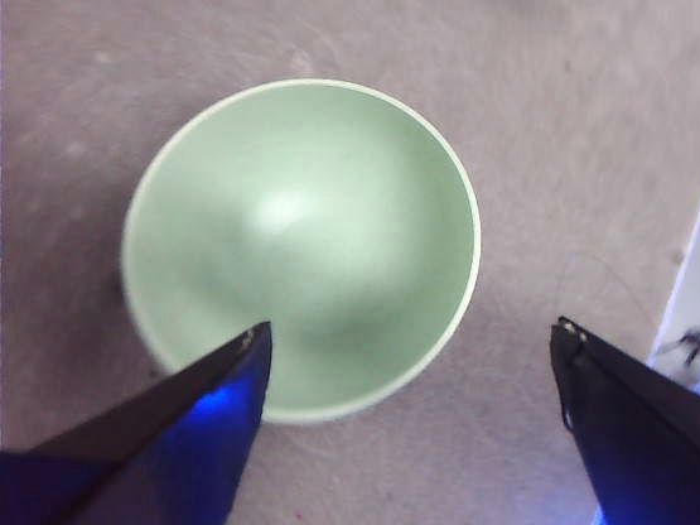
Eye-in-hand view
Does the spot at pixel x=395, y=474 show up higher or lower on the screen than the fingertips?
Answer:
The spot at pixel x=395, y=474 is lower in the photo.
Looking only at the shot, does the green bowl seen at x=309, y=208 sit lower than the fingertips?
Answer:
No.
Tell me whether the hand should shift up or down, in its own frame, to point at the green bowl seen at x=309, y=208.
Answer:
Move the gripper down.
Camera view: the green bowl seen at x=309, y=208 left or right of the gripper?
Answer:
Hmm, left.
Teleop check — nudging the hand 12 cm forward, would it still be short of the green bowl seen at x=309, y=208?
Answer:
yes
